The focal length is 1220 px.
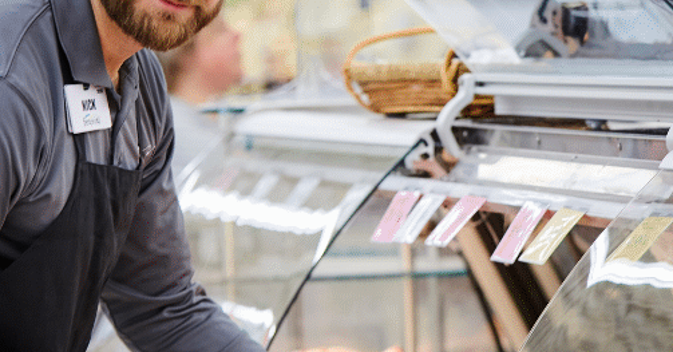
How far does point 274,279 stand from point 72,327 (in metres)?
0.85

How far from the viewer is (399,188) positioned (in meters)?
2.54

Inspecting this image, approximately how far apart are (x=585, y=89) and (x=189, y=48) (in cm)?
257

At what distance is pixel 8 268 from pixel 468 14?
3.88 ft

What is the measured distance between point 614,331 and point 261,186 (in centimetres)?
152

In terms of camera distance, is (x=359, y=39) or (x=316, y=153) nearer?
(x=316, y=153)

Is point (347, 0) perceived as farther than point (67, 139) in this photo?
Yes

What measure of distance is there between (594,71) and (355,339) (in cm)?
112

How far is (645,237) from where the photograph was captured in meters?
1.84

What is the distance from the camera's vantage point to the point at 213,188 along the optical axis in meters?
3.36

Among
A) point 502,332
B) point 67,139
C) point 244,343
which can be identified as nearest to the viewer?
point 67,139

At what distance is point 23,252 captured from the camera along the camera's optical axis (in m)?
1.98

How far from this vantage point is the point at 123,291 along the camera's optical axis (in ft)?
7.81

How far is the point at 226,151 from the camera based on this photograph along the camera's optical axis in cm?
352

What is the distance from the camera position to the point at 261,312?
2.91 m

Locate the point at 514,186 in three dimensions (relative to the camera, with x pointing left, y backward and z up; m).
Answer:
(-0.34, -2.29, -0.02)

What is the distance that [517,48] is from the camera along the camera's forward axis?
259 centimetres

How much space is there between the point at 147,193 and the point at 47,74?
1.37 feet

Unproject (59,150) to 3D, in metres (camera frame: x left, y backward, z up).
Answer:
(0.43, -1.97, 0.04)

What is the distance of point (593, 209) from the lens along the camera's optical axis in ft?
6.77

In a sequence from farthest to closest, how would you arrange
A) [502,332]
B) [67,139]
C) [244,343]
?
[502,332]
[244,343]
[67,139]

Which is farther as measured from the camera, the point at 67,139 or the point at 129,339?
the point at 129,339

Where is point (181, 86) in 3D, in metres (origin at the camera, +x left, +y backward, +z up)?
(0.57, -4.62, 0.33)
